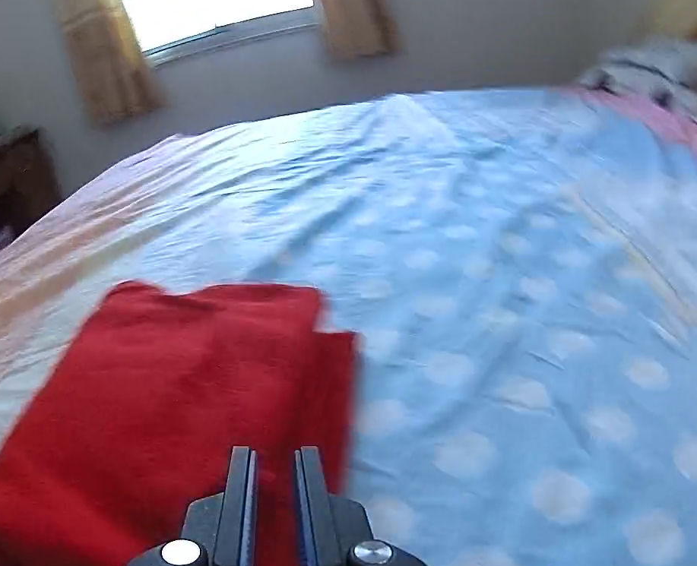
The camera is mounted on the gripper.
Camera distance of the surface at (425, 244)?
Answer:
Estimated at 44.1 centimeters.
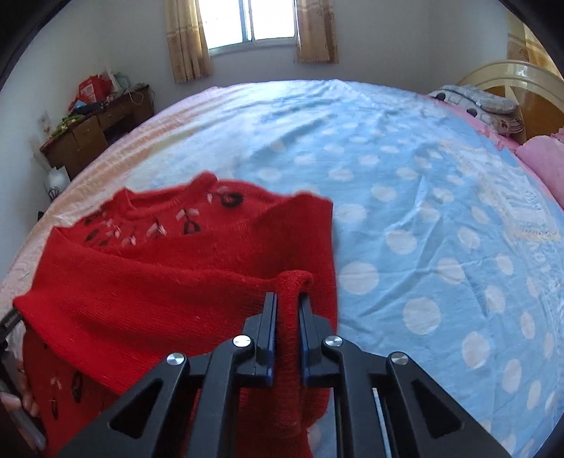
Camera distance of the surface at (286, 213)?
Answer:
Estimated at 16.5 centimeters.
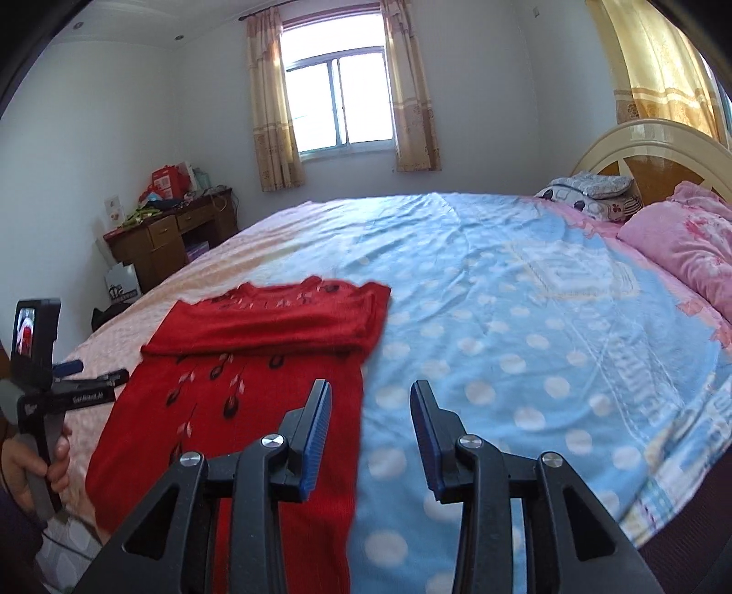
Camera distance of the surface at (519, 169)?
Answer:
Estimated at 188.4 centimeters.
